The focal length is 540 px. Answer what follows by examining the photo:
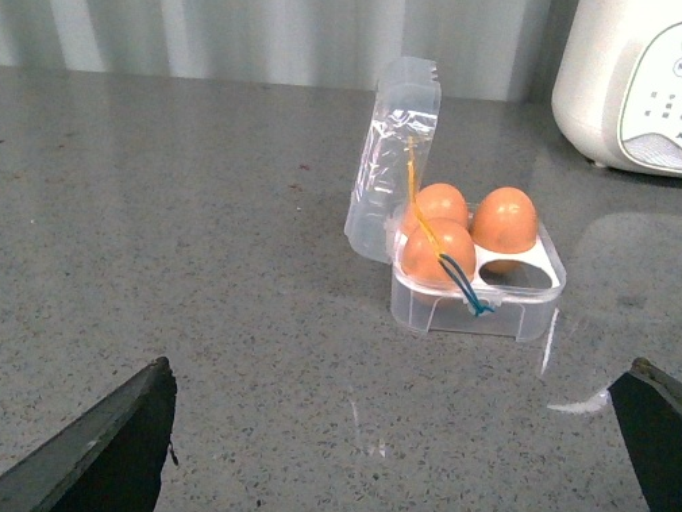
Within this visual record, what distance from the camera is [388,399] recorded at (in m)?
0.271

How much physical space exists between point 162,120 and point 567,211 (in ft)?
1.442

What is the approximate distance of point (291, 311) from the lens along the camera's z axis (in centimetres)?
32.7

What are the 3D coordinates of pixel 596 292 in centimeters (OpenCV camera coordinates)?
(17.2, 2.5, 36.0)

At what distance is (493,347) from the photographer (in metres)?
0.307

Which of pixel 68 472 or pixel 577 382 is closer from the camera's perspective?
pixel 68 472

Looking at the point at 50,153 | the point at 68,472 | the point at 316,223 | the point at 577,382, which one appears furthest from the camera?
the point at 50,153

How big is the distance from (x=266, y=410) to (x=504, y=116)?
1.838ft

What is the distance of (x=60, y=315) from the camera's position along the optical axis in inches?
12.36

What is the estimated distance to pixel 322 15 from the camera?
72.2 centimetres

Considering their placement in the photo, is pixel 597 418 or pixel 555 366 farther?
pixel 555 366

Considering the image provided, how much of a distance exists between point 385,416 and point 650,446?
17.9 centimetres

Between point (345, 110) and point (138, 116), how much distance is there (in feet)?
0.810

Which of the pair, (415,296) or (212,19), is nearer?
(415,296)

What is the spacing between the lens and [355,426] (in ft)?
0.835

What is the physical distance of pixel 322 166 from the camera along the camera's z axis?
52.1 centimetres

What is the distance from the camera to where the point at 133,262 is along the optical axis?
364 millimetres

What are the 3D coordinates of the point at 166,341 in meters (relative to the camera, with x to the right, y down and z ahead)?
(-0.097, 0.047, 0.300)

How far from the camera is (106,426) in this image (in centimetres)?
7.8

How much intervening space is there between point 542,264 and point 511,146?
0.309 m

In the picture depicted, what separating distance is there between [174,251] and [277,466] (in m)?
0.194

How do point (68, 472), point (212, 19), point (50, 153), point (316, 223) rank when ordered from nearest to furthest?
1. point (68, 472)
2. point (316, 223)
3. point (50, 153)
4. point (212, 19)

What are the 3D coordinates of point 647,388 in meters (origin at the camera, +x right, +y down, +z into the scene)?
(0.052, 0.023, 0.091)
